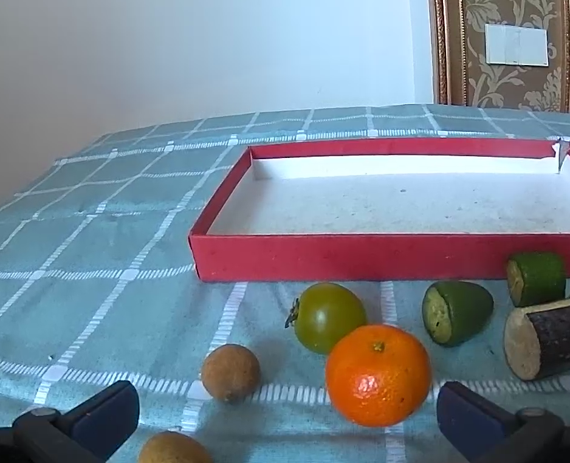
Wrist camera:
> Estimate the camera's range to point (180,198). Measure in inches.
17.2 in.
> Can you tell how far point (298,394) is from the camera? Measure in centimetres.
19.9 cm.
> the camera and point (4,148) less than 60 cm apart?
No.
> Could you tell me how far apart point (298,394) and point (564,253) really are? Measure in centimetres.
18.0 cm.
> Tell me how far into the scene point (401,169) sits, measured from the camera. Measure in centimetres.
42.0 cm.
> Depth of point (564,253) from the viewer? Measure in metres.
0.237 m.
